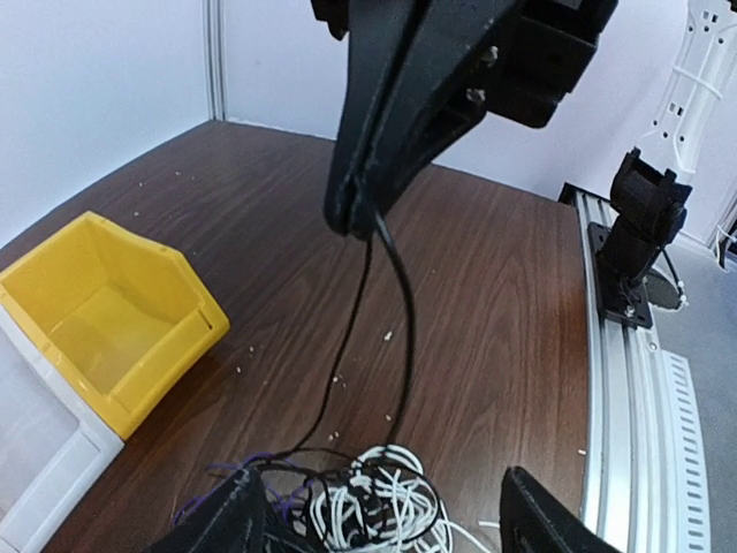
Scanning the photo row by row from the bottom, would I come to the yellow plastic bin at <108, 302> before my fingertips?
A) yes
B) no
B
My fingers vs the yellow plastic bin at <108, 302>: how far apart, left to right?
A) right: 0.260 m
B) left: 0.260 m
B
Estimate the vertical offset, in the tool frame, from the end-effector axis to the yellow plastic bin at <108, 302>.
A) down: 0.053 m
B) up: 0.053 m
A
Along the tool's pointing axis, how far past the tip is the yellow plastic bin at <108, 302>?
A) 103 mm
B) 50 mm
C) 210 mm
C
